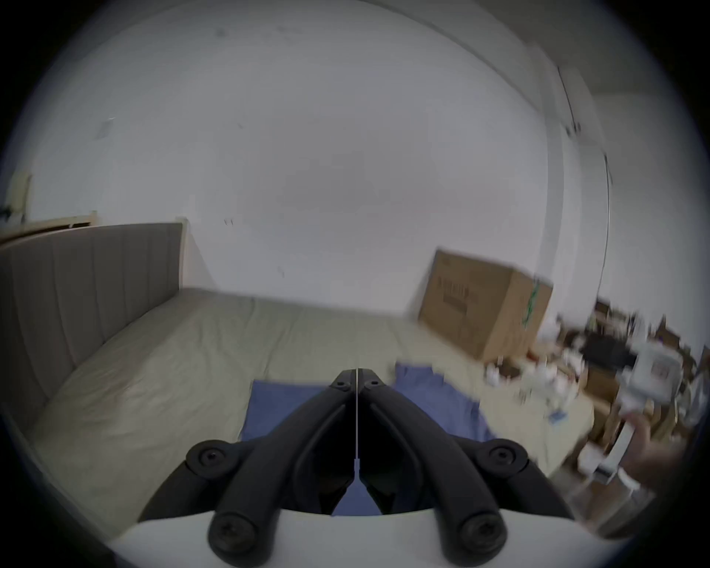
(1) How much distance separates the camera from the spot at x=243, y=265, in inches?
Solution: 40.7in
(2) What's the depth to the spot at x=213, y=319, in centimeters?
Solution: 74.2cm
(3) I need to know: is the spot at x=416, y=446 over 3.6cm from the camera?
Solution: yes
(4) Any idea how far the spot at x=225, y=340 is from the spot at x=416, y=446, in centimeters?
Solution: 76.3cm
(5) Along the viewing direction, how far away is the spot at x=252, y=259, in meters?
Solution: 1.039m
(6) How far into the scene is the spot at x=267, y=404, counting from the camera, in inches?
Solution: 16.8in
